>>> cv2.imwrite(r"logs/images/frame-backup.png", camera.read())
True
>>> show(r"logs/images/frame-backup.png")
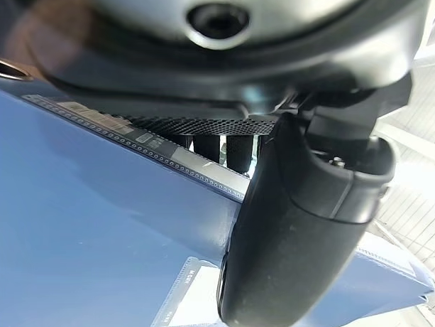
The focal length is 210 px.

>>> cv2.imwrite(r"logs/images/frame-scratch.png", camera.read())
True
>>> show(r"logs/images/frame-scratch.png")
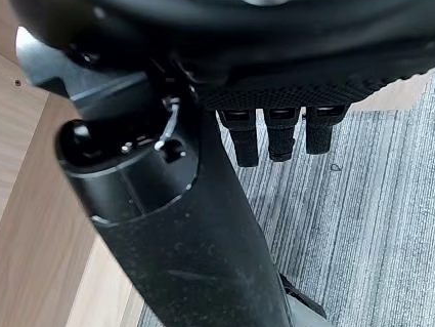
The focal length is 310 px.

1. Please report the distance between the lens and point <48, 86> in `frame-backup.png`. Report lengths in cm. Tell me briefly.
Roughly 8.9 centimetres from the viewpoint.
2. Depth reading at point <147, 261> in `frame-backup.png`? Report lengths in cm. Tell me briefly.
It's 12.2 centimetres away.
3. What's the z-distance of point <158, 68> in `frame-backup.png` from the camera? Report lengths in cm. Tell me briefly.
5.5 centimetres, roughly.
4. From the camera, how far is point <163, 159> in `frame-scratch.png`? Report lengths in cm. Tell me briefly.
It's 6.8 centimetres away.
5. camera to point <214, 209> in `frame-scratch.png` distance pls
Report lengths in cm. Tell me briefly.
Somewhere near 7.9 centimetres.
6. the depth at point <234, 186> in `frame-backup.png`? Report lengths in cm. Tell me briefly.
About 10.4 centimetres from the camera.
